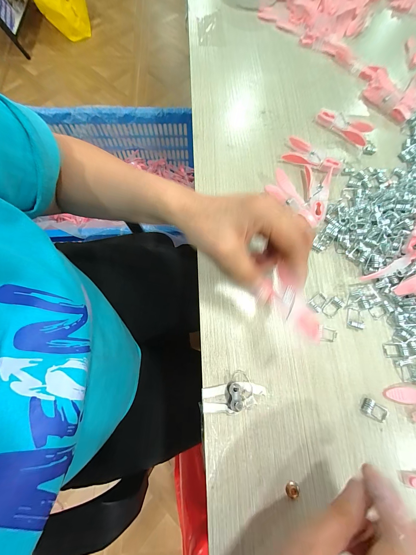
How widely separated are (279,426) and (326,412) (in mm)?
48

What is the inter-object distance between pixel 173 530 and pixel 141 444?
0.646 meters

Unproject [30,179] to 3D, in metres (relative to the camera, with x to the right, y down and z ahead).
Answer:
(-0.166, -0.091, 0.215)

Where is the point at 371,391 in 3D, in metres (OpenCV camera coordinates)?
(0.163, 0.114, 0.231)

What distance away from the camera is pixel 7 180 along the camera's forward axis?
0.190m

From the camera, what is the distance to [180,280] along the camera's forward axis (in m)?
0.366

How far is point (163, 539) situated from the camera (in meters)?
0.732

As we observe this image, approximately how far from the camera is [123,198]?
0.800 feet

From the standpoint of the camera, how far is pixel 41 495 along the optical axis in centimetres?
15.8

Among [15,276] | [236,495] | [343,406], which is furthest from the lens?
[343,406]

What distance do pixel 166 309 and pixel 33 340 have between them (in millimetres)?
212

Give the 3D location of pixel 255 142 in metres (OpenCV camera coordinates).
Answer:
(0.065, -0.186, 0.317)

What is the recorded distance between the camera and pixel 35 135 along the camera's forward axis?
0.705ft

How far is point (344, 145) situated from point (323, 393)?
32.7 cm

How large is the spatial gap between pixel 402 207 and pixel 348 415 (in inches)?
9.62

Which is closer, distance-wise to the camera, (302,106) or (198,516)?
(302,106)

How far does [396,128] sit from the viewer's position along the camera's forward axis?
1.125 feet

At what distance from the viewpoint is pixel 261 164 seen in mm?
315

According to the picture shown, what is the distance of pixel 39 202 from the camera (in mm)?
237

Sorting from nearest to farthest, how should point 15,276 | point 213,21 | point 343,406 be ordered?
1. point 15,276
2. point 343,406
3. point 213,21

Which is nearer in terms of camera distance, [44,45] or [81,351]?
[81,351]

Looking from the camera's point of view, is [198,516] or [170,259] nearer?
[170,259]

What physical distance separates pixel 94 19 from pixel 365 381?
71.52 inches
